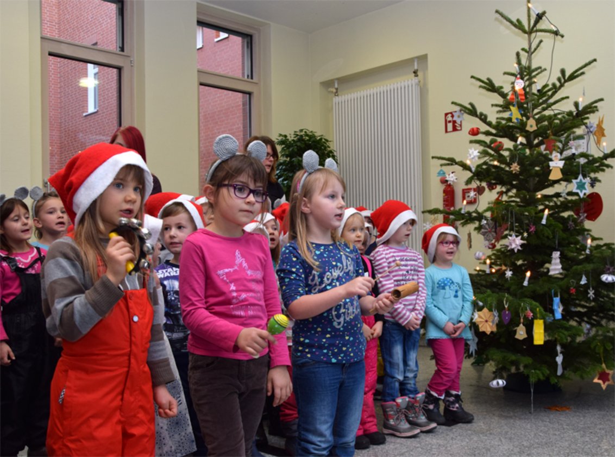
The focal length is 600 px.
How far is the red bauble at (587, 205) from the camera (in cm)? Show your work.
Edges: (597, 192), (578, 217)
Physical size: about 22.3 cm
Size in the image = sqrt((597 - 578)^2 + (217 - 192)^2) = 31 px
Distance = focal length * physical size / size in the image = 600 * 22.3 / 31 = 431.6 cm
